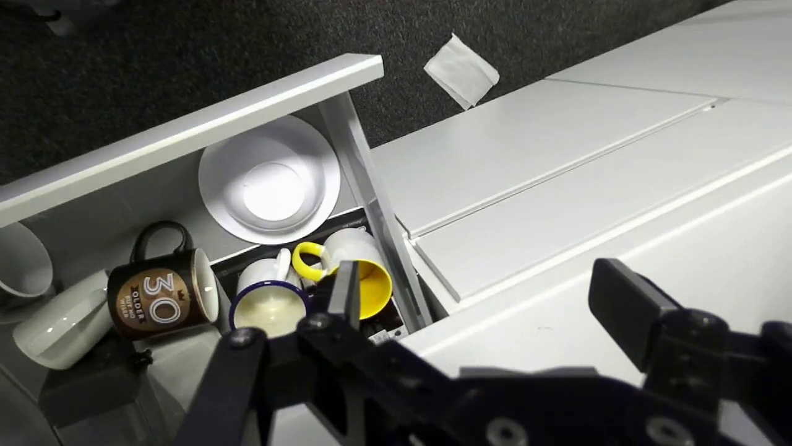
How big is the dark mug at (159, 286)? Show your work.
Real size ≈ 12.6 cm
Endpoints: (146, 227), (170, 331)
Size in the image = √((170 − 146)² + (331 − 227)²) = 107 px
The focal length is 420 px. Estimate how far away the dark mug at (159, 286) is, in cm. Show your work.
Depth = focal length × real size / size in the image = 420 × 12.6 / 107 = 49.5 cm
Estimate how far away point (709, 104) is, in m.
0.739
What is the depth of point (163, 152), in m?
0.360
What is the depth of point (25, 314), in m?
0.486
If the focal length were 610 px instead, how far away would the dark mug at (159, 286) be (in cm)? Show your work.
Depth = focal length × real size / size in the image = 610 × 12.6 / 107 = 71.8 cm
